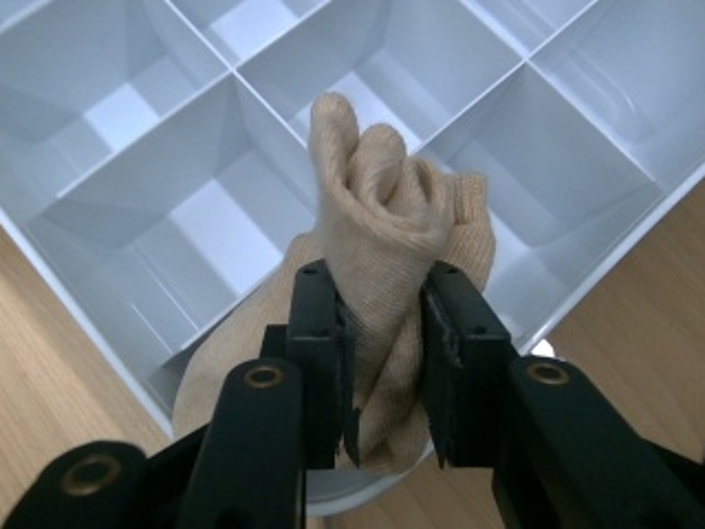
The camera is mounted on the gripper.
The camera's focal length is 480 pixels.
Estimate depth: the surface at 521,435. Measure in centimetres. No need to be exact. Tell me briefly. 6 cm, roughly.
Which of the surface at 320,322 and the surface at 554,122 is the camera farther from? Tell me briefly. The surface at 554,122, it's more distant.
how far away is the surface at 115,133 from the surface at 320,322
Measure in centimetres. No need to be exact. Tell me briefly. Best guess: 18 cm.
